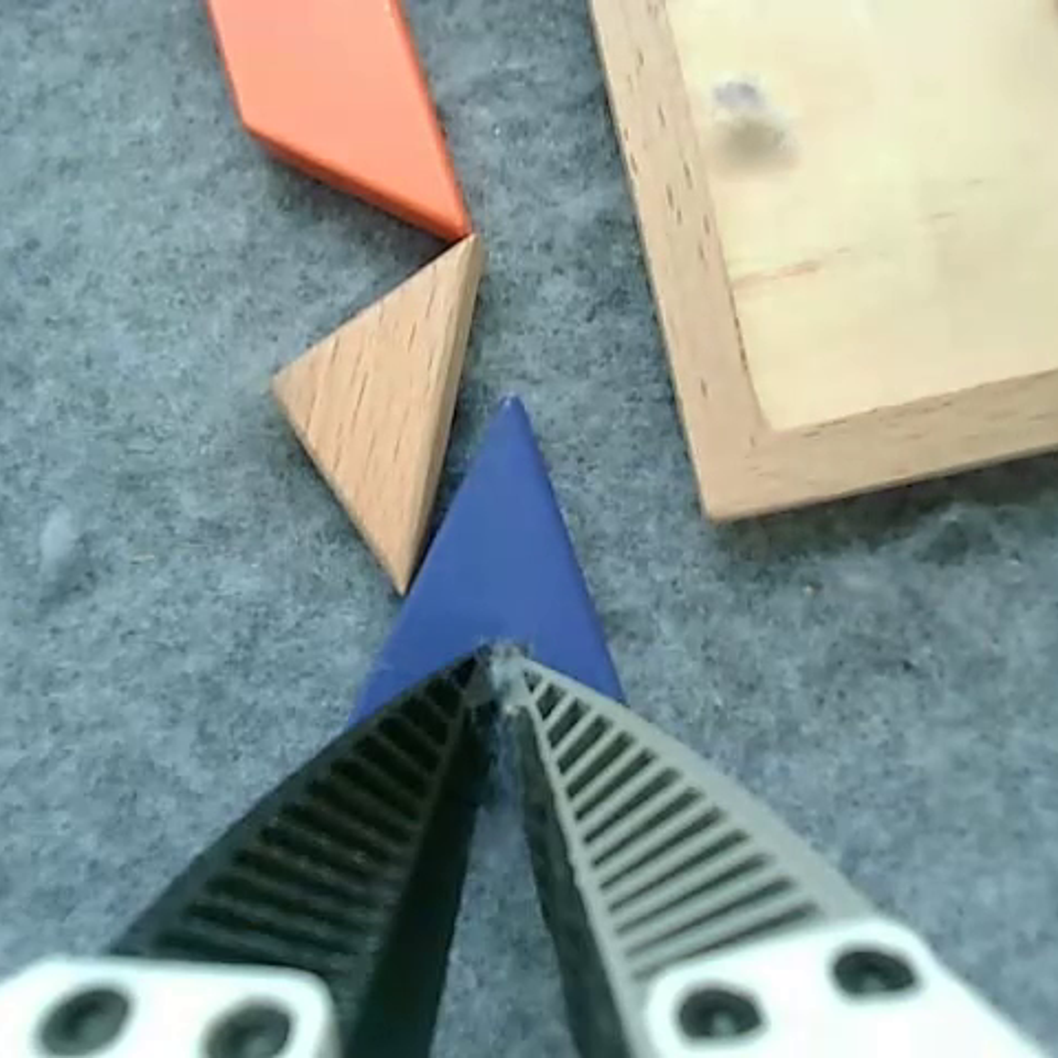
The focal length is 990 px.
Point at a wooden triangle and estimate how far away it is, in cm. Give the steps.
Location: (366, 397)
Endpoints: (274, 381), (451, 416)
Size in the image = sqrt((451 - 274)**2 + (416 - 381)**2) = 180 px
Real size ~ 2.4 cm
Depth = focal length * real size / size in the image = 990 * 2.4 / 180 = 13.2 cm
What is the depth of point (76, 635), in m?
0.14
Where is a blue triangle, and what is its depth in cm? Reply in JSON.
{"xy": [499, 578], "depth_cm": 12.7}
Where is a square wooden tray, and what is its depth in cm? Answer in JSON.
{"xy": [988, 254], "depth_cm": 12.9}
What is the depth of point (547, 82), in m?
0.14
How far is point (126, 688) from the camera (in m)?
0.14
